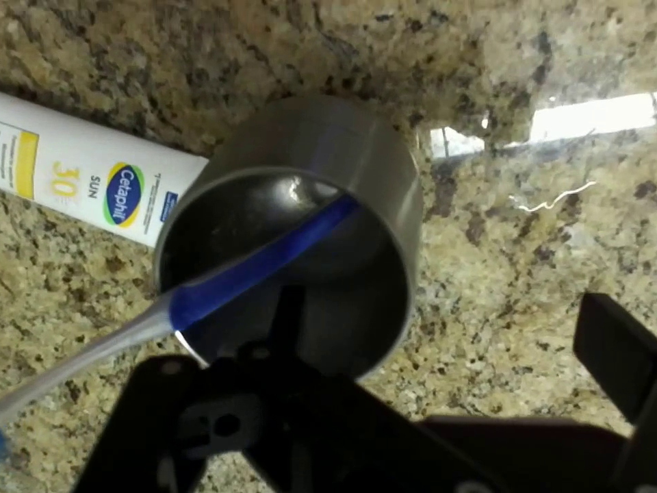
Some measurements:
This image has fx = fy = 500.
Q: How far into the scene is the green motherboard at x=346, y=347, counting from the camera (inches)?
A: not in view
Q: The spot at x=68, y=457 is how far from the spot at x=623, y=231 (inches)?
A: 15.6 inches
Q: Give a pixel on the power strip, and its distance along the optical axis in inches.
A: not in frame
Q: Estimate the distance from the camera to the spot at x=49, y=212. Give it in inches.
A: 11.0 inches
